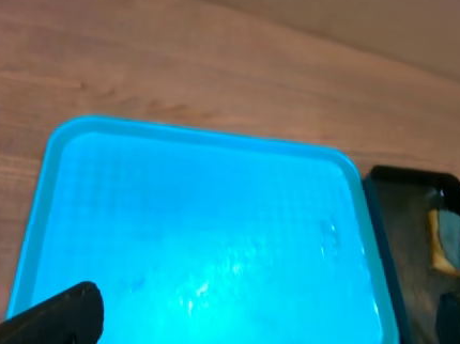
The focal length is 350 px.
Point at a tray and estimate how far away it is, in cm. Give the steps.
Location: (210, 221)
Edge pixels: (26, 233), (385, 281)
Size in pixels = √((385 − 26)² + (281 − 233)²) = 362 px
Physical size ≈ 41.2 cm
Distance from the camera = focal length × physical size / size in pixels = 350 × 41.2 / 362 = 39.8 cm
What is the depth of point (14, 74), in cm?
41.4
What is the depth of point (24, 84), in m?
0.412
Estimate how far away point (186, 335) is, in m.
0.347
